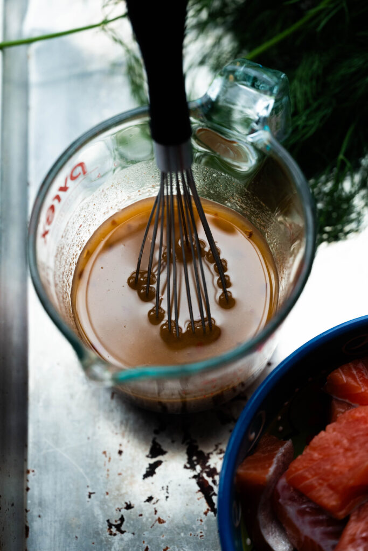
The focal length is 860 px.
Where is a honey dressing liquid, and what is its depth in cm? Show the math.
Pixel: (134, 312)
Edge pixels: (71, 302), (277, 277)
Size in the image = sqrt((277 - 71)^2 + (302 - 277)^2) = 208 px
Actual size ≈ 9.0 cm
Depth = focal length * actual size / size in the image = 860 * 9.0 / 208 = 37.2 cm
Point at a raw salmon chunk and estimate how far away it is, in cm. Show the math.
Pixel: (261, 464)
Edge pixels: (240, 491), (279, 440)
Size in the image = sqrt((279 - 240)^2 + (491 - 440)^2) = 64 px
Actual size ≈ 2.6 cm
Depth = focal length * actual size / size in the image = 860 * 2.6 / 64 = 34.9 cm
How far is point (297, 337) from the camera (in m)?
0.419
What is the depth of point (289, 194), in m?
0.351
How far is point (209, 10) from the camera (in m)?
0.470
